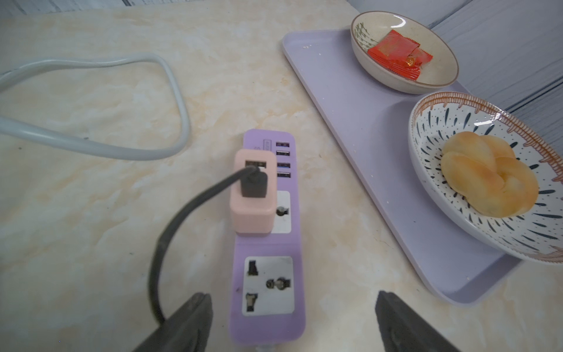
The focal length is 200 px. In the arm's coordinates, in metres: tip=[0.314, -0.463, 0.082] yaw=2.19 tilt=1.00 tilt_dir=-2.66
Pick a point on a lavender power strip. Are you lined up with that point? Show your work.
Lavender power strip: pixel (267, 274)
Going straight down, the gripper lands at: (271, 294)
Offset right in the image ≈ -0.003 m
Offset up in the image ≈ 0.011 m
Image right, in the arm's axes = (cos(yaw), sin(yaw)) = (cos(2.19), sin(2.19)) = (-0.580, 0.814)
Image up, in the arm's axes = (-sin(yaw), cos(yaw)) = (-0.814, -0.580)
Move = offset right · image right + offset up · image up = -0.003 · (-0.580, 0.814) + 0.011 · (-0.814, -0.580) = (-0.007, -0.009) m
Goal = tip + move = (0.314, -0.463) + (-0.007, -0.009) = (0.307, -0.472) m
Length of the move = √((-0.007)² + (-0.009)²) = 0.011 m
Lined up (within 0.02 m)? 0.011 < 0.02, so yes
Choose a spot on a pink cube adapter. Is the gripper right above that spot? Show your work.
Pink cube adapter: pixel (253, 215)
Going straight down, the gripper lands at: (271, 294)
Offset right in the image ≈ -0.017 m
Offset up in the image ≈ 0.038 m
Image right, in the arm's axes = (cos(yaw), sin(yaw)) = (cos(2.19), sin(2.19)) = (-0.580, 0.814)
Image up, in the arm's axes = (-sin(yaw), cos(yaw)) = (-0.814, -0.580)
Move = offset right · image right + offset up · image up = -0.017 · (-0.580, 0.814) + 0.038 · (-0.814, -0.580) = (-0.021, -0.036) m
Goal = tip + move = (0.314, -0.463) + (-0.021, -0.036) = (0.293, -0.499) m
Length of the move = √((-0.021)² + (-0.036)²) = 0.042 m
Lined up (within 0.02 m)? 0.042 ≥ 0.02, so no
